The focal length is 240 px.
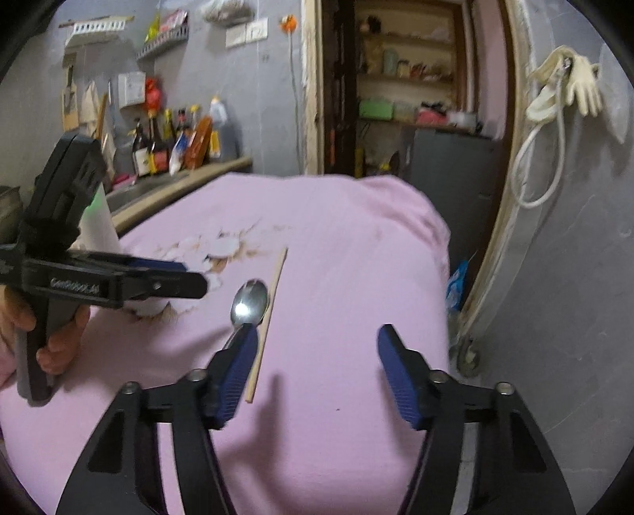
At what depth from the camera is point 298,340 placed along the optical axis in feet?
0.563

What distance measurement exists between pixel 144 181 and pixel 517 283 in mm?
1470

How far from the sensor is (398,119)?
157.2 centimetres

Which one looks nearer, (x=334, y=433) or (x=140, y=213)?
(x=334, y=433)

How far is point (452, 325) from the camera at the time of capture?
97.9 centimetres

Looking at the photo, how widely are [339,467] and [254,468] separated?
4.6cm

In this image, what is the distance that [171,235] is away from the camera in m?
0.326

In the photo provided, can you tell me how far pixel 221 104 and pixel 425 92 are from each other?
161.3cm

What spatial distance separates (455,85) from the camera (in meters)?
1.268

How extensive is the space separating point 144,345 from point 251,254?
0.513ft

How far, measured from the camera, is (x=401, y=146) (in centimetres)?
125.3

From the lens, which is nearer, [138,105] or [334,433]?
[334,433]

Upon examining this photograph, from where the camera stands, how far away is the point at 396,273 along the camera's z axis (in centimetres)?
23.0

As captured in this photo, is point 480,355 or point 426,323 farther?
point 480,355

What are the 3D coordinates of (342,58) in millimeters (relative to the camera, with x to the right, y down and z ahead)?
(174, -1284, 1109)

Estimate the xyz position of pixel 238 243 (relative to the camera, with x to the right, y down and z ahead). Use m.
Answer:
(-0.096, -0.026, 0.295)

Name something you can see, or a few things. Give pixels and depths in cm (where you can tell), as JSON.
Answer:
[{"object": "spoon", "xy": [251, 303], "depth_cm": 19.0}, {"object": "white cup", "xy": [99, 225]}]

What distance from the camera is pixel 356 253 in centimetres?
26.5
